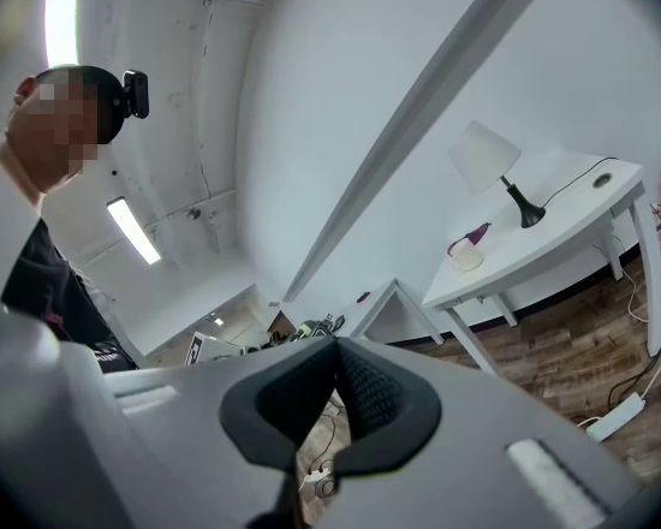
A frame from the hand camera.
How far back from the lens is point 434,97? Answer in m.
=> Point 434,97 sits about 0.596 meters away.
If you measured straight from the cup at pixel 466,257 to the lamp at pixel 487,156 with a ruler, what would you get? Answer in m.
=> I get 0.321 meters.
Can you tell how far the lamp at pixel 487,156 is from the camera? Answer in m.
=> It's 0.345 meters away.
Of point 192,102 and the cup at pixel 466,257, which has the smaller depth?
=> The cup at pixel 466,257 is closest.
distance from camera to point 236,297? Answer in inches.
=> Somewhere near 133.5 inches.
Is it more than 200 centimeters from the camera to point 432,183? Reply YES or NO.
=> NO.
